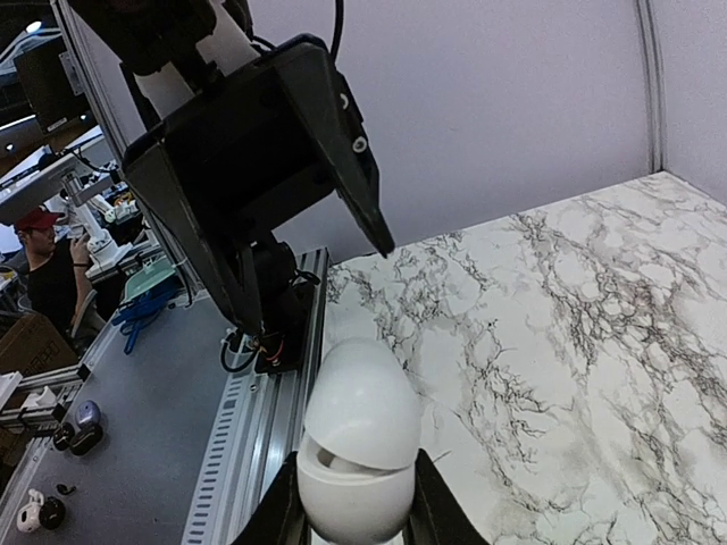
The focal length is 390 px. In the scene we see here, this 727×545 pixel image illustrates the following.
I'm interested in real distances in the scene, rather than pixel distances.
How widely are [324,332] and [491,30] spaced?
0.555 m

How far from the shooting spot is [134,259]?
45.39 inches

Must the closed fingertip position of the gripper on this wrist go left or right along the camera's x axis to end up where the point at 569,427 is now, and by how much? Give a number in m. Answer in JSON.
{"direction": "right", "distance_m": 0.195}

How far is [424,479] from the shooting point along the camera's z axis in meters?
0.075

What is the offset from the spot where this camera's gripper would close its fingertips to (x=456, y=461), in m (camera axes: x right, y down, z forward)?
(0.091, 0.120, 0.222)

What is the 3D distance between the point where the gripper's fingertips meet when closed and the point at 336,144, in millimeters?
92

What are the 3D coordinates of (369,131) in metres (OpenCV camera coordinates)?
(0.027, -0.234, 0.633)

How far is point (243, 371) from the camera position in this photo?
0.523m

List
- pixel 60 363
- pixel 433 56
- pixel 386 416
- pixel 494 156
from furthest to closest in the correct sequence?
pixel 60 363 > pixel 494 156 > pixel 433 56 > pixel 386 416

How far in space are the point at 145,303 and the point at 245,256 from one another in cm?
73.1

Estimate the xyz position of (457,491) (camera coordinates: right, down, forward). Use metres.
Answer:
(0.088, 0.188, 0.290)

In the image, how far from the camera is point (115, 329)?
0.773 metres

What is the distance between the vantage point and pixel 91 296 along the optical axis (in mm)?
1320

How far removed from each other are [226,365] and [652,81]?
3.032 feet

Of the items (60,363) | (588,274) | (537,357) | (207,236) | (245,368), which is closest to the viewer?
(207,236)

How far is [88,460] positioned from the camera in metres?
0.441

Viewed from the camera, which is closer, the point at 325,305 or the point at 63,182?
the point at 325,305

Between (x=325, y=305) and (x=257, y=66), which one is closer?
(x=257, y=66)

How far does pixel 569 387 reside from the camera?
33.3cm

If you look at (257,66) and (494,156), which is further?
(494,156)

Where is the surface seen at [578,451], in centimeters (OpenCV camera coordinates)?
(19.5, 15.7, 27.6)

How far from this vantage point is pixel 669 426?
0.821 feet

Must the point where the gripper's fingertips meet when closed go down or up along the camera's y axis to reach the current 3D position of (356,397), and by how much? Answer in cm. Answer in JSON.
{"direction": "up", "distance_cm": 2.7}

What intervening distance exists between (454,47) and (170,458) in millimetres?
734

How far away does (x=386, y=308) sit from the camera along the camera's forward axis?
54.2 centimetres

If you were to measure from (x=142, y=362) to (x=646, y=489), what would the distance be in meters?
0.738

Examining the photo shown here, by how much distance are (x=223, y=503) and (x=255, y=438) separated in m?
0.087
